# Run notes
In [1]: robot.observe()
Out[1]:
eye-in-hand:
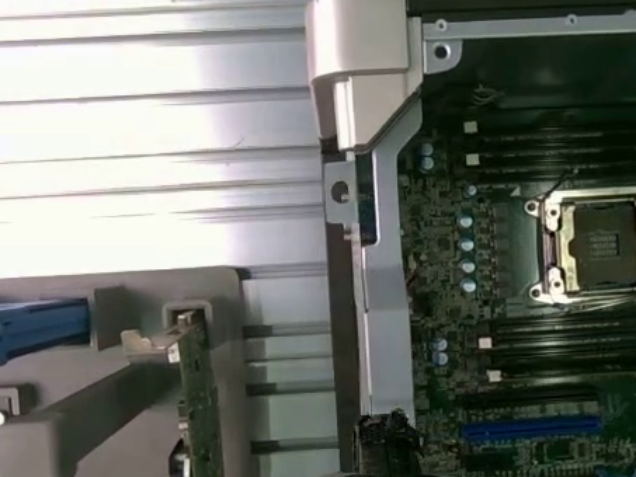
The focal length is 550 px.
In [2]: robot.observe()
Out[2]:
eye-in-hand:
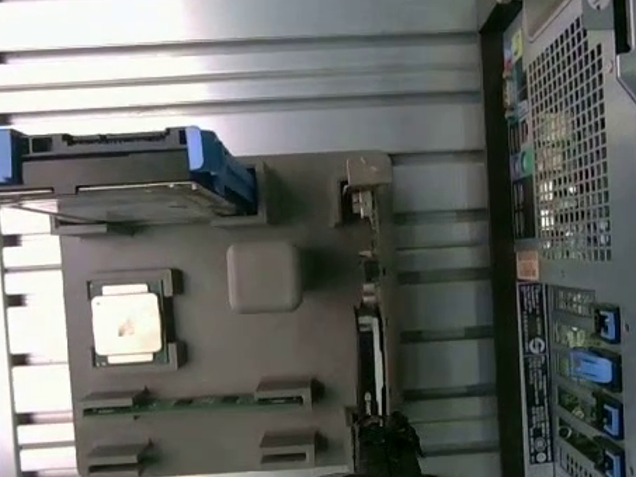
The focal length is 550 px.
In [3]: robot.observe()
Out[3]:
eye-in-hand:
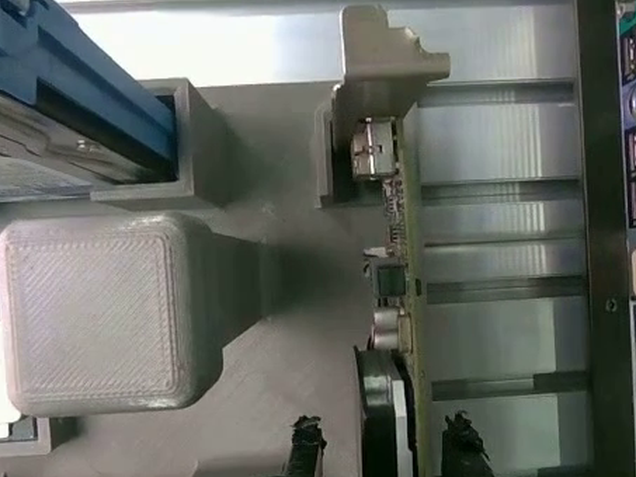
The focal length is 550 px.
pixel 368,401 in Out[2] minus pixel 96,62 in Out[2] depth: -9.6 cm.
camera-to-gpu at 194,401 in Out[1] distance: 30.3 cm.
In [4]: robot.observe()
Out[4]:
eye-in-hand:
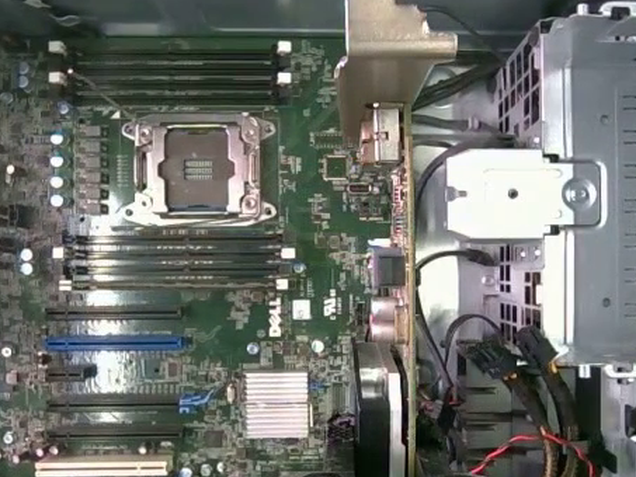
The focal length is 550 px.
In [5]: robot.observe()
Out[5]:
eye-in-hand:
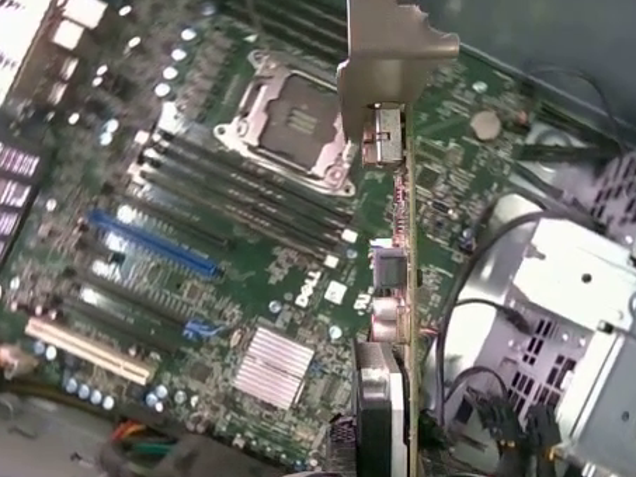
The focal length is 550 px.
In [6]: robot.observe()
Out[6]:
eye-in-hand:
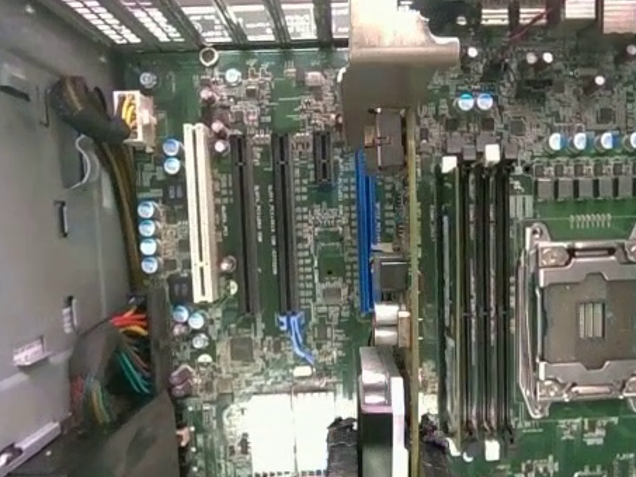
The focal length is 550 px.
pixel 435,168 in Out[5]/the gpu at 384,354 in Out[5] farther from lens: Pixel 435,168 in Out[5].
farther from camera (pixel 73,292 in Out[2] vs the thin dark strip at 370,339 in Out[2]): Pixel 73,292 in Out[2].
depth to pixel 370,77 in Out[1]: 21.0 cm.
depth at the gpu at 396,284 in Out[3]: 14.0 cm.
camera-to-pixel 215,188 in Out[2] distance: 24.1 cm.
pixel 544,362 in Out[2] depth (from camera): 34.4 cm.
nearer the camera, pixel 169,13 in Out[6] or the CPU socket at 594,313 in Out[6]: Pixel 169,13 in Out[6].
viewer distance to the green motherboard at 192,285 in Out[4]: 37.7 cm.
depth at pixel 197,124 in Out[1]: 38.0 cm.
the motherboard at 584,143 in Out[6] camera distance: 26.7 cm.
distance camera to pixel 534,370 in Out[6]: 27.8 cm.
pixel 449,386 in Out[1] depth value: 35.0 cm.
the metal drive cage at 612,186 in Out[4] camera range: 29.2 cm.
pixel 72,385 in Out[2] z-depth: 36.6 cm.
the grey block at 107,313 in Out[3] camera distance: 7.7 cm.
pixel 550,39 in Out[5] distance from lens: 31.9 cm.
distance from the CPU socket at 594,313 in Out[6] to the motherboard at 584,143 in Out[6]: 8.7 cm.
